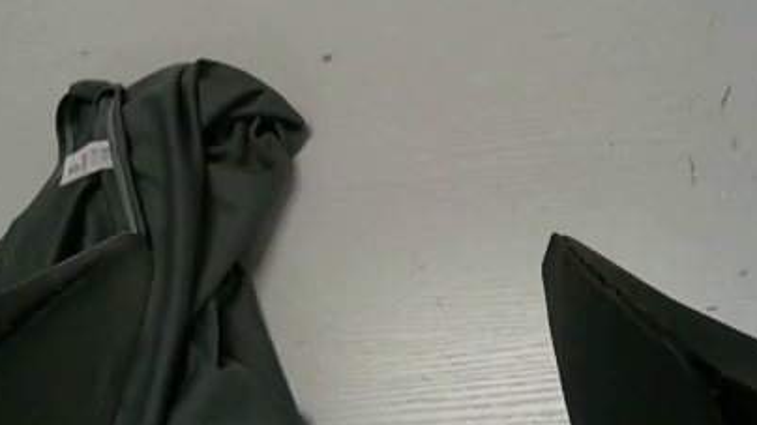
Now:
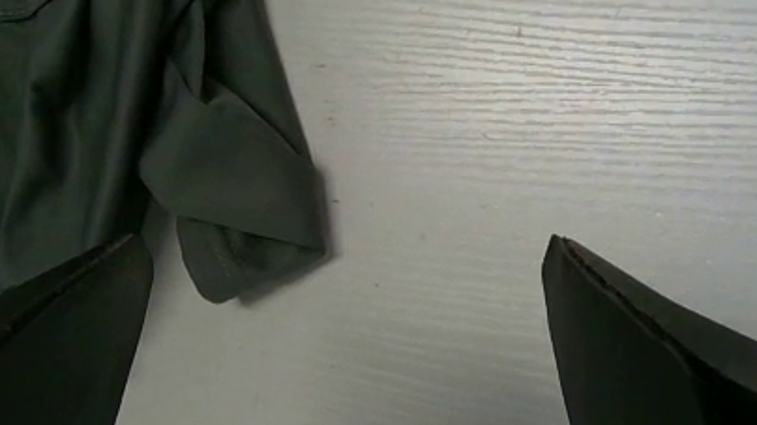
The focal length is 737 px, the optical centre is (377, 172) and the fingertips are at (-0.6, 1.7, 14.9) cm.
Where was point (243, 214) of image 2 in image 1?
out of view
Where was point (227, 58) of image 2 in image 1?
[234, 341]
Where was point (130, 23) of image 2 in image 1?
[166, 315]
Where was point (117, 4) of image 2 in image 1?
[155, 305]
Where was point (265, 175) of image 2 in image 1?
[267, 419]
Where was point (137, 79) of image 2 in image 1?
[170, 357]
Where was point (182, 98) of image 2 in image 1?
[204, 367]
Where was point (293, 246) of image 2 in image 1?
out of view
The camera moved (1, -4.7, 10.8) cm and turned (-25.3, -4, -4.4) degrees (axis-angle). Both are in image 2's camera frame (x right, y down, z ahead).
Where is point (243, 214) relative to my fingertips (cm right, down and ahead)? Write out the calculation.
Same point in image 1: out of view, so can't triangulate
Depth by eye ≈ 26.4 cm
Right of the camera = (x - centre x) × depth / focal length = (243 - 377) × 26.4 / 737 = -4.8 cm
Down from the camera = (y - centre y) × depth / focal length = (214 - 172) × 26.4 / 737 = 1.5 cm
Offset = (right, down, depth) - fingertips = (-4.8, 1.5, 26.4) - (-0.6, 1.7, 14.9) = (-4.2, -0.2, 11.5) cm
Between the fingers? no
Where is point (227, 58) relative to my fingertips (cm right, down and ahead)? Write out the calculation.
Same point in image 1: (234, 341)
Lens distortion: small
Without the rotation = (234, 341) rotated by (25.3, 4, 4.4) degrees = (288, 1)
Parallax in x = 288 - 227 = 61 px
Pixels from centre = 288 - 377 = -89 px
Depth = (focal length × move right - pixels from centre × move ahead) / parallax = (737 × 1 - (-89) × 10.8) / 61 = (737 - (-961.2)) / 61 = 1698.2 / 61 = 27.8 cm
Right of the camera = (x - centre x) × depth / focal length = (227 - 377) × 27.8 / 737 = -5.7 cm
Down from the camera = (y - centre y) × depth / focal length = (58 - 172) × 27.8 / 737 = -4.3 cm
Offset = (right, down, depth) - fingertips = (-5.7, -4.3, 27.8) - (-0.6, 1.7, 14.9) = (-5.1, -6.0, 12.9) cm
Between the fingers? no
